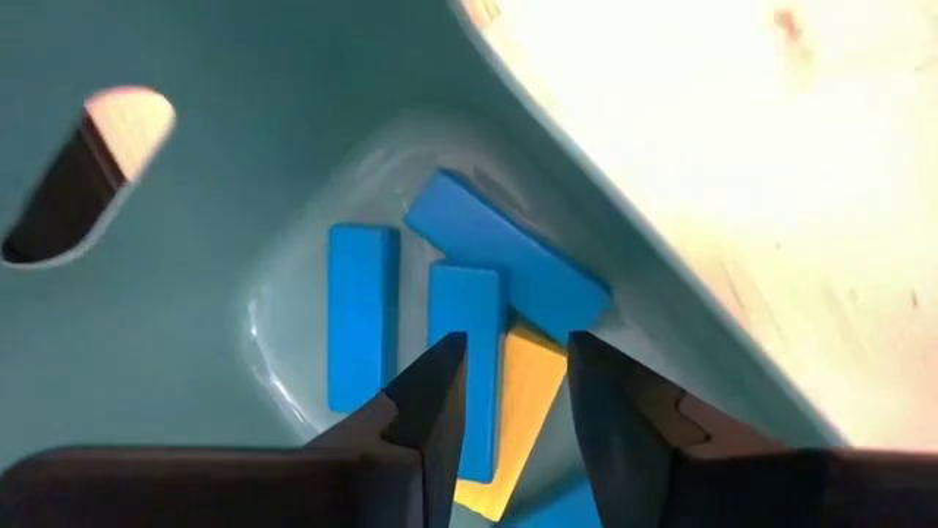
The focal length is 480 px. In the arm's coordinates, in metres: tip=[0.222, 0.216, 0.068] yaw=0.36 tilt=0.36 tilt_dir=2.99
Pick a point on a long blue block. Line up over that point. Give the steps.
Long blue block: at (559, 295)
Where the gripper would land: (554, 291)
Gap right in the image ≈ 0.002 m
Gap up in the image ≈ -0.001 m
Image right, in the arm's axes = (cos(yaw), sin(yaw)) = (cos(0.36), sin(0.36)) = (0.936, 0.352)
Image up, in the arm's axes = (-sin(yaw), cos(yaw)) = (-0.352, 0.936)
Move = gap right · image right + gap up · image up = 0.002 · (0.936, 0.352) + (-0.001) · (-0.352, 0.936) = (0.002, 0.000) m
New position = tip + move = (0.222, 0.216) + (0.002, 0.000) = (0.224, 0.216) m
Distance to move = √(0.002² + 0.000²) = 0.002 m
Lined up already (within 0.02 m)? 0.002 < 0.02, so yes
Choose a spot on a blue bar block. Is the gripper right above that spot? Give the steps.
Blue bar block: at (362, 247)
Where the gripper would land: (554, 291)
Gap right in the image ≈ -0.071 m
Gap up in the image ≈ 0.012 m
Image right, in the arm's axes = (cos(yaw), sin(yaw)) = (cos(0.36), sin(0.36)) = (0.936, 0.352)
Image up, in the arm's axes = (-sin(yaw), cos(yaw)) = (-0.352, 0.936)
Move = gap right · image right + gap up · image up = -0.071 · (0.936, 0.352) + 0.012 · (-0.352, 0.936) = (-0.071, -0.014) m
New position = tip + move = (0.222, 0.216) + (-0.071, -0.014) = (0.151, 0.202) m
Distance to move = √((-0.071)² + (-0.014)²) = 0.072 m
Lined up (within 0.02 m)? 0.072 ≥ 0.02, so no
